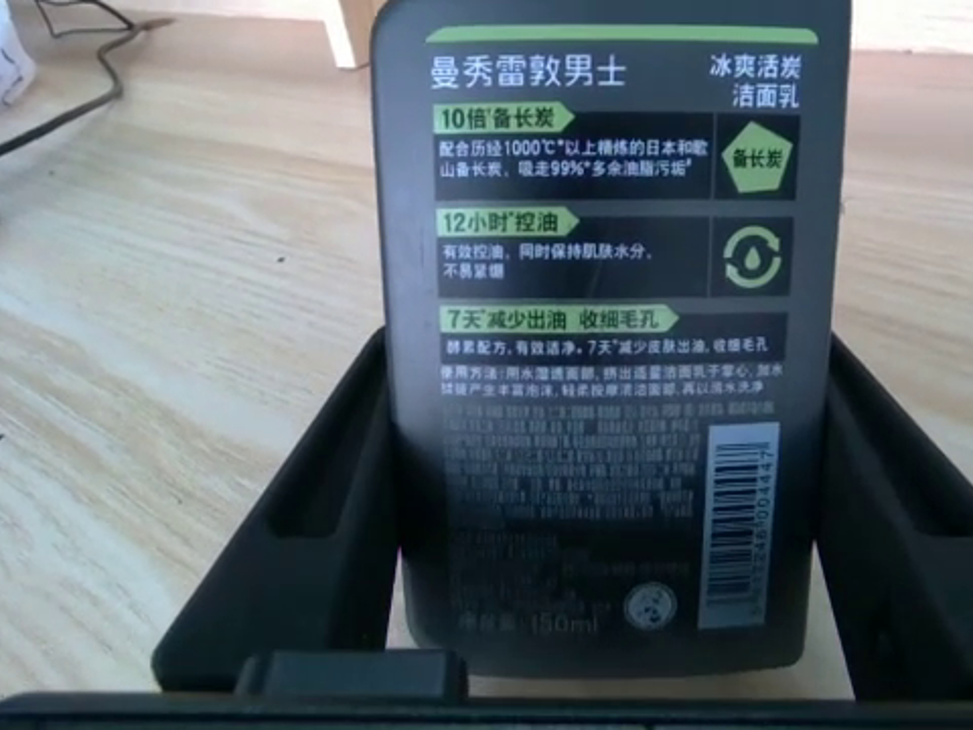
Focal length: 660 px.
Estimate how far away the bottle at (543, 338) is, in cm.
9.1
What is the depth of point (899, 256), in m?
0.22
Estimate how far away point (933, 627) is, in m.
0.07
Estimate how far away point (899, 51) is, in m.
0.36
